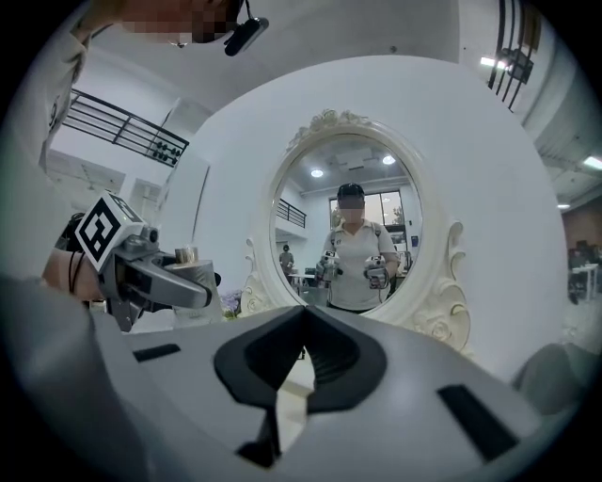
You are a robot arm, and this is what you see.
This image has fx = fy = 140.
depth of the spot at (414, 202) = 30 cm.
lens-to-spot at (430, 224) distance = 25 cm.
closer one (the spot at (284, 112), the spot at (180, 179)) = The spot at (284, 112).
